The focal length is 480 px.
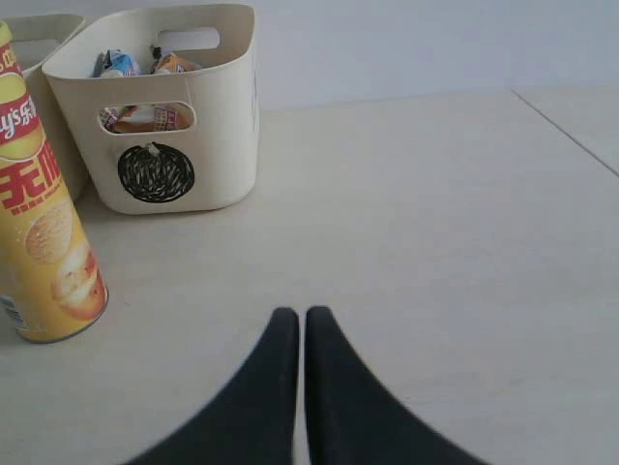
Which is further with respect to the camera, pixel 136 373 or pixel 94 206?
pixel 94 206

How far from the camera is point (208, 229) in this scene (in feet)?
1.47

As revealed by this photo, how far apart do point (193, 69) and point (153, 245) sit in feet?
0.68

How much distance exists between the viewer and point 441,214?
448 mm

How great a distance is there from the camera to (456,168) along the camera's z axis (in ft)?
1.69

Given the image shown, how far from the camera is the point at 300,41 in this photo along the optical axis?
2.042 feet

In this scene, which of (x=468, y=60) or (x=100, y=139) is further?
(x=468, y=60)

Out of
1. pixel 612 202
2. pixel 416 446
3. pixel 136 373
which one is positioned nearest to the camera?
pixel 416 446

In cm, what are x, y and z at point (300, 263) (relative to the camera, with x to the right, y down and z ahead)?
(-0.7, 4.3, 40.2)

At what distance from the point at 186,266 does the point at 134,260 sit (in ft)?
0.16

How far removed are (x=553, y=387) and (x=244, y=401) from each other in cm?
28.5

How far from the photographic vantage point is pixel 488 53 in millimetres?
654

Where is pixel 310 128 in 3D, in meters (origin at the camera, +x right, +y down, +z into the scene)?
(0.004, -0.108, 0.617)

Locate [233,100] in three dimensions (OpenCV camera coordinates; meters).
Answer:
(-0.065, -0.097, 0.414)

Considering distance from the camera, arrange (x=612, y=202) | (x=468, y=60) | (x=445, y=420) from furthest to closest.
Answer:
1. (x=468, y=60)
2. (x=612, y=202)
3. (x=445, y=420)

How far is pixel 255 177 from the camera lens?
52.1 cm

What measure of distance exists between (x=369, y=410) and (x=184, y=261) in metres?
0.36

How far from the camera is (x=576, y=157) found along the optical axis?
0.52 meters

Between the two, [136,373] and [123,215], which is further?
[123,215]

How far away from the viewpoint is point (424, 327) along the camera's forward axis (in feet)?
1.11

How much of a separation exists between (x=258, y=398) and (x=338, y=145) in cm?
51.1

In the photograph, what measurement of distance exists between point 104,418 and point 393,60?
0.54 meters

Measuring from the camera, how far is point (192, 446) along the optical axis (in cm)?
6.2
